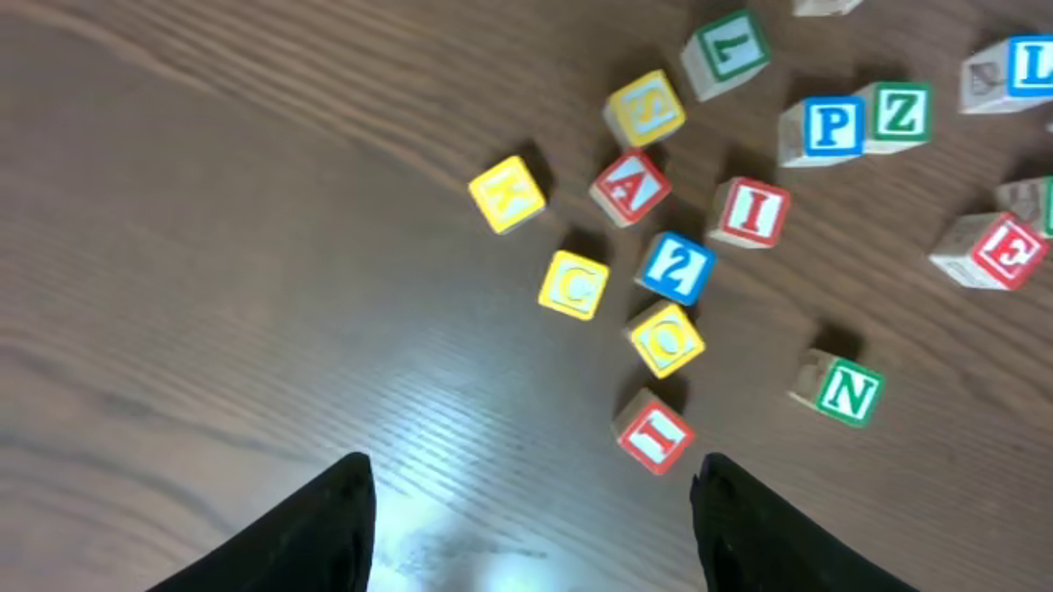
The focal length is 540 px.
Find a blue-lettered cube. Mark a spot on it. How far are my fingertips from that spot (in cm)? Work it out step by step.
Where the fingertips would meet: pixel (525, 485), depth ≈ 9.5 cm
Blue-lettered cube: pixel (678, 263), depth ≈ 27.5 cm
Ahead = object depth - fingertip depth = 27.5 - 9.5 = 18.0 cm
Right of the fingertips ≈ 7.7 cm
Down from the fingertips ≈ -5.1 cm
Straight-line distance = √(ahead² + right² + down²) = √(18.0² + 7.7² + (-5.1)²) = 20.2 cm
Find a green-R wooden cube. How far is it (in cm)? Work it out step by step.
Position in the image: (839, 387)
Edge pixels: (826, 415), (850, 360)
Size in pixels = √((850 - 826)² + (415 - 360)²) = 60 px
Real size ≈ 3.1 cm
Distance from the camera = focal length · real size / size in pixels = 540 · 3.1 / 60 = 27.9 cm
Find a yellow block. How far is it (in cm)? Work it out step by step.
Position in the image: (505, 194)
Edge pixels: (492, 169), (523, 221)
Size in pixels = √((523 - 492)² + (221 - 169)²) = 61 px
Real size ≈ 3.1 cm
Distance from the camera = focal length · real size / size in pixels = 540 · 3.1 / 61 = 27.4 cm
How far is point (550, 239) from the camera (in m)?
0.306
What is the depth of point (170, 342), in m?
0.317
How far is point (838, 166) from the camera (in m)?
0.299
